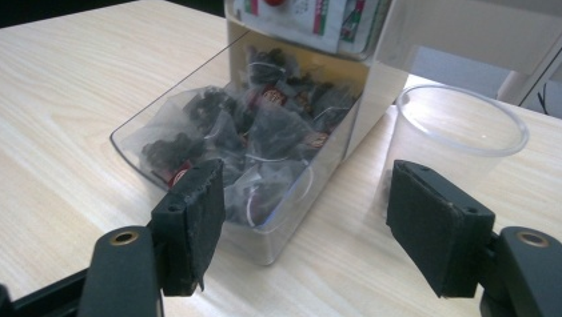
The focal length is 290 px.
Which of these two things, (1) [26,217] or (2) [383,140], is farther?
(2) [383,140]

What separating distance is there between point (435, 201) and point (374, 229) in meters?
0.149

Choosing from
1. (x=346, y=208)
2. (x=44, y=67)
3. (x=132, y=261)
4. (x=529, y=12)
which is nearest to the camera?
(x=132, y=261)

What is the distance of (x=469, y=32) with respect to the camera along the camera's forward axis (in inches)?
47.99

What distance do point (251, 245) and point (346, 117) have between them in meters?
0.101

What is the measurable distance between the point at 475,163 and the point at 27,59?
1.642ft

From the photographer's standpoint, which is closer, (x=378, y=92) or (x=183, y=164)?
(x=183, y=164)

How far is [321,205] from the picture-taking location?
229mm

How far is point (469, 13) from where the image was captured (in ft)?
3.889

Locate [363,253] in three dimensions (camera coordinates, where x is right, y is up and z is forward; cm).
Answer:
(5.7, -6.6, 20.0)

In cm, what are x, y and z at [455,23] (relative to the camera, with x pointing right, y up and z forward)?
(74.2, 57.5, 122.4)

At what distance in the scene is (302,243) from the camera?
20.3 cm

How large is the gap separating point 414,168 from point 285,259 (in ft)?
0.417

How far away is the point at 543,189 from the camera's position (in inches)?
10.24

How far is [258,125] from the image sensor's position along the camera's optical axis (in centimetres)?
21.5

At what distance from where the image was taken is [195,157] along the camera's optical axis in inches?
7.64

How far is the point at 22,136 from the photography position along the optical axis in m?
0.264
